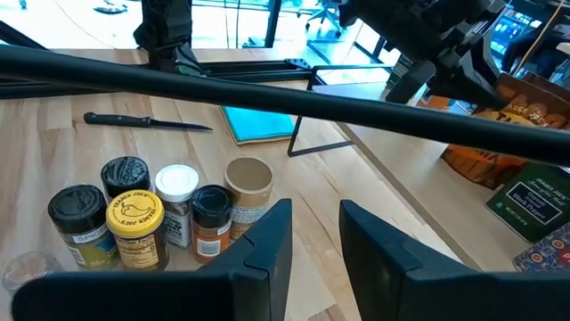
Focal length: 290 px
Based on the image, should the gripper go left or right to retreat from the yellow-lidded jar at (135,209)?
right

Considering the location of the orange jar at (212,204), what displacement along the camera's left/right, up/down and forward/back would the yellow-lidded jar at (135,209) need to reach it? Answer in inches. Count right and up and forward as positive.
+2.6, +0.0, +1.1

